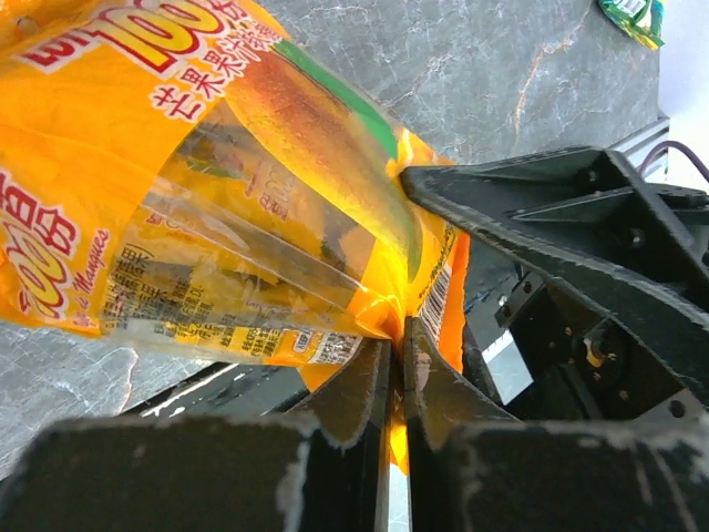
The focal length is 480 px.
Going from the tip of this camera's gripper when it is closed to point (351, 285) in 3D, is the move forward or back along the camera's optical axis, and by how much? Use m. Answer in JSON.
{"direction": "back", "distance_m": 0.029}

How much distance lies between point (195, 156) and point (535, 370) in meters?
0.180

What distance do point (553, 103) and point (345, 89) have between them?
334 millimetres

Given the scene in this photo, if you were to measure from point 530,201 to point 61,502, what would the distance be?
15.8cm

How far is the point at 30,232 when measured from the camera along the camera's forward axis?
121mm

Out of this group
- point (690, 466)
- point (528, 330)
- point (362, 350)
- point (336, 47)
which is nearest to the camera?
point (690, 466)

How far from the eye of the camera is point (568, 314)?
0.191 meters

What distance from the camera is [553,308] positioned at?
0.216 m

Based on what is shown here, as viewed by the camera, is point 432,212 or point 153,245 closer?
point 153,245

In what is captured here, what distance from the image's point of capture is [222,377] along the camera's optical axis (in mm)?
259

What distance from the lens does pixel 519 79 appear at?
382 millimetres

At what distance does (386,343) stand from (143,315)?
61mm

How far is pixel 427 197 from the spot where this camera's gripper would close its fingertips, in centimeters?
4.2

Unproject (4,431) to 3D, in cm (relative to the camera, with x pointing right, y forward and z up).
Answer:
(-13.8, 20.4, -6.6)

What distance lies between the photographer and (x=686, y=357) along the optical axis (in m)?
0.131

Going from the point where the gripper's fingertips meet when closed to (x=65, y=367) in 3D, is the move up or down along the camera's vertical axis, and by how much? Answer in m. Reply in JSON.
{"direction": "down", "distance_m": 0.024}

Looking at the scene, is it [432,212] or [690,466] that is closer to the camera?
[690,466]

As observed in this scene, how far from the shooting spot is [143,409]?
237mm

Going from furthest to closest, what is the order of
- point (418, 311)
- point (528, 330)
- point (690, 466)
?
point (528, 330)
point (418, 311)
point (690, 466)

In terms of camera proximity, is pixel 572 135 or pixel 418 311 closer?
pixel 418 311

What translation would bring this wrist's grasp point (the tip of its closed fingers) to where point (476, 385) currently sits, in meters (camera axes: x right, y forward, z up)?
(0.046, 0.080, -0.039)

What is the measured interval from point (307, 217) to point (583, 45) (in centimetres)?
43.9

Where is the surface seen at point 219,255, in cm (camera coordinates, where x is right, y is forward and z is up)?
(-3.2, 12.0, 0.3)

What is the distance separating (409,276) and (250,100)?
6.3 cm

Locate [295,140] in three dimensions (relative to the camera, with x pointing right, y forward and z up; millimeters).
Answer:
(-16, 131, 34)

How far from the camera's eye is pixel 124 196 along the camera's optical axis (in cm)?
11.6

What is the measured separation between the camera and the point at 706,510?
0.092 feet
